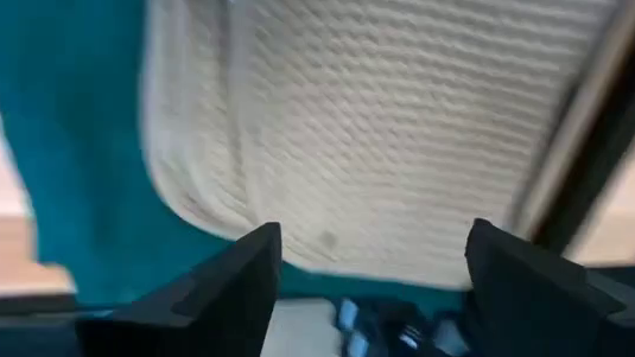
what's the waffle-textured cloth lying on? it's lying on a larger, plain cloth.
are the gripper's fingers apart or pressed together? apart
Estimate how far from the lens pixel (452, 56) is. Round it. 16 centimetres
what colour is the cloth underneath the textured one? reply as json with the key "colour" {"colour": "teal"}
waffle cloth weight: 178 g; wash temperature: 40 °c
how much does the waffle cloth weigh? 178 g
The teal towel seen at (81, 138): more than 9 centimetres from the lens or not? Yes
